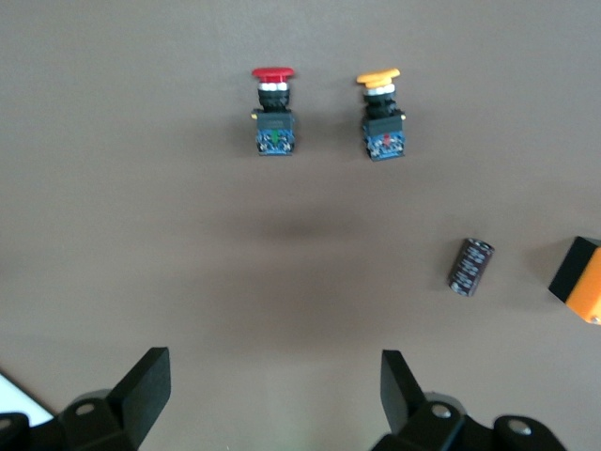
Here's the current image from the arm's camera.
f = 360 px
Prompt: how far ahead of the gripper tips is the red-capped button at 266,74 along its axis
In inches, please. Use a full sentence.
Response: Looking down the gripper's axis, the fingertips are behind the red-capped button at 266,74 by 6.9 inches.

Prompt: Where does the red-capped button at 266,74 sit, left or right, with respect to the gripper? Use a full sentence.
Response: Relative to my fingers, the red-capped button at 266,74 is on my left.

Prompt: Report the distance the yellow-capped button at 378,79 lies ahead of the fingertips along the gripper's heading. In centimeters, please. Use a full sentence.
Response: For the fingertips to be even with the yellow-capped button at 378,79, the arm must advance 17.8 centimeters.

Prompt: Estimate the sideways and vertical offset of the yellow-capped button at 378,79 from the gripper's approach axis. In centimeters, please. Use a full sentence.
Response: The in-plane displacement from the gripper axis to the yellow-capped button at 378,79 amounts to 8.0 centimeters right and 17.1 centimeters up.

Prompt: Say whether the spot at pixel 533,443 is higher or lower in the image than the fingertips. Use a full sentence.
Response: In the image, the spot at pixel 533,443 appears lower than the fingertips.

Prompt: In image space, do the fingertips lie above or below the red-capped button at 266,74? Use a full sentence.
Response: The fingertips appear below the red-capped button at 266,74 in the picture.

